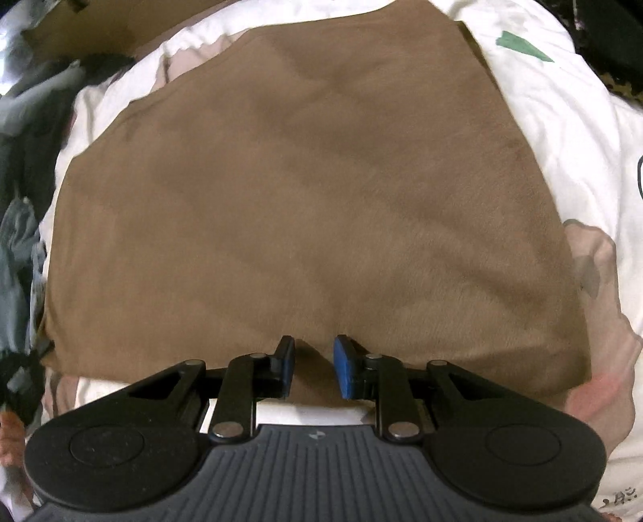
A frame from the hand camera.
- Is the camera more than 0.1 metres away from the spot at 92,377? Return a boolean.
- True
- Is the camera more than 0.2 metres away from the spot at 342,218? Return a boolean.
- False
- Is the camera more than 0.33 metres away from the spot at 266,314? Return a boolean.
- False
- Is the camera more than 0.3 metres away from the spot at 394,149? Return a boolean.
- False
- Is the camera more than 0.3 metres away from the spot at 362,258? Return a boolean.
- False
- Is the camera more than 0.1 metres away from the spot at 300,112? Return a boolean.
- True
